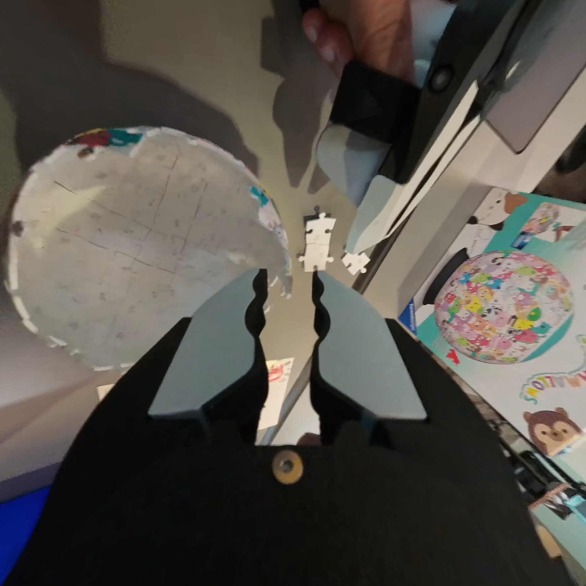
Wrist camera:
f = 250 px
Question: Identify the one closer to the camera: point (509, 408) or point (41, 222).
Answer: point (41, 222)

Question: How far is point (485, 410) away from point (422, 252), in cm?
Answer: 397.8 centimetres

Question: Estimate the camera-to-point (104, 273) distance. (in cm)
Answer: 16.1 centimetres

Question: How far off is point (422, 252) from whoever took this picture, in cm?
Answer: 30.7 centimetres

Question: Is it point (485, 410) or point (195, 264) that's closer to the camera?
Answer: point (195, 264)

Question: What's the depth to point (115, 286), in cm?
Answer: 16.6 centimetres

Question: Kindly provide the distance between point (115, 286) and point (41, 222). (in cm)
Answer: 6.5 centimetres

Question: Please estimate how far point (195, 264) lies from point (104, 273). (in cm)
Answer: 5.9 centimetres

